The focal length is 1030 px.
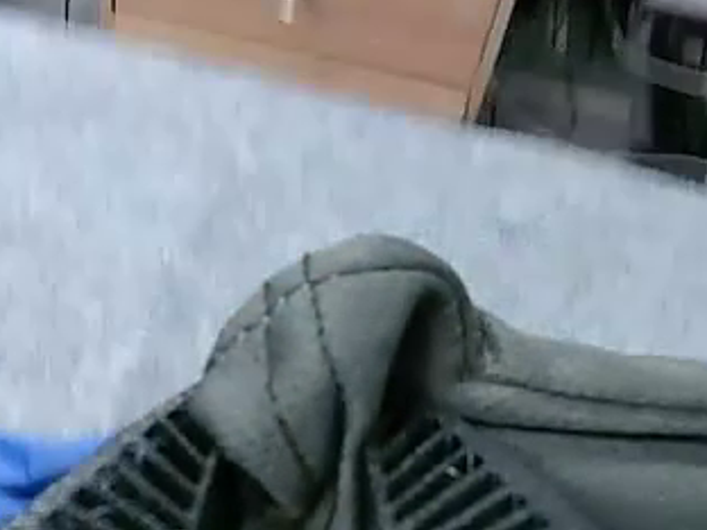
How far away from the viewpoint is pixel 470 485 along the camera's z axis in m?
0.10

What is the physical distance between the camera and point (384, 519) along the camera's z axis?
0.328ft

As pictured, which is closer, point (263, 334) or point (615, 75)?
point (263, 334)

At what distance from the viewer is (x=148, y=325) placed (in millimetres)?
469

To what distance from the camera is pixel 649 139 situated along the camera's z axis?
4.960 feet

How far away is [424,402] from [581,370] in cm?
2.2

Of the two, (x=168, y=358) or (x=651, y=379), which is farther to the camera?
(x=168, y=358)

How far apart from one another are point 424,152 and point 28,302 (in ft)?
0.71

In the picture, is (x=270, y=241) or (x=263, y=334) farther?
(x=270, y=241)

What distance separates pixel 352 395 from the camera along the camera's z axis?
11.4 cm

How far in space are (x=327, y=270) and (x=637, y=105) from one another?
1.52m

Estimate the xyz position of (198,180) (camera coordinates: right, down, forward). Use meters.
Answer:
(-0.079, -0.043, 0.523)

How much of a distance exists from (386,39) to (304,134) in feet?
2.17

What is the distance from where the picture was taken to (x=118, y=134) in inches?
21.16

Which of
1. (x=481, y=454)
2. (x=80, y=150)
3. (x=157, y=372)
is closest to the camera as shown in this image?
(x=481, y=454)

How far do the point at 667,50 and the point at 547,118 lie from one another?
222 millimetres

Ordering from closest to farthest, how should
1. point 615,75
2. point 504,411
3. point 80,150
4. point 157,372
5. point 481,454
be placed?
1. point 481,454
2. point 504,411
3. point 157,372
4. point 80,150
5. point 615,75

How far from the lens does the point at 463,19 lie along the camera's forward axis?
3.794ft

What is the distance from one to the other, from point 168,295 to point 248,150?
0.10m

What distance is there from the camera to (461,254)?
0.51 meters

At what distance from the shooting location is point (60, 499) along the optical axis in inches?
3.91

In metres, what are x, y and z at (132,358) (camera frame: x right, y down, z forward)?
(-0.097, 0.041, 0.457)

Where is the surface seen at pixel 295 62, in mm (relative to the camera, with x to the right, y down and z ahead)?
(-70, -245, 1229)
